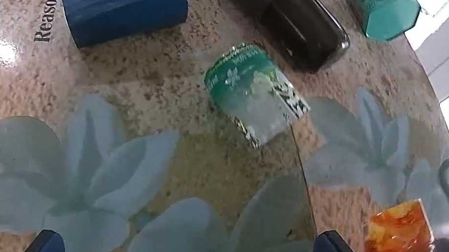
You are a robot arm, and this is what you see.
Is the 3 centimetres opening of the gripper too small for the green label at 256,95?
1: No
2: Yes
2
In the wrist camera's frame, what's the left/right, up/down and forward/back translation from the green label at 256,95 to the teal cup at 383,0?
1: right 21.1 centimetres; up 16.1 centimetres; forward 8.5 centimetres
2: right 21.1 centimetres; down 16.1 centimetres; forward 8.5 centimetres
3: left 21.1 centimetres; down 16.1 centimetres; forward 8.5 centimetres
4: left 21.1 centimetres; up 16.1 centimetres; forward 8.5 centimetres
1
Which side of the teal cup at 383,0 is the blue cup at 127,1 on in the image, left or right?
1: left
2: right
1
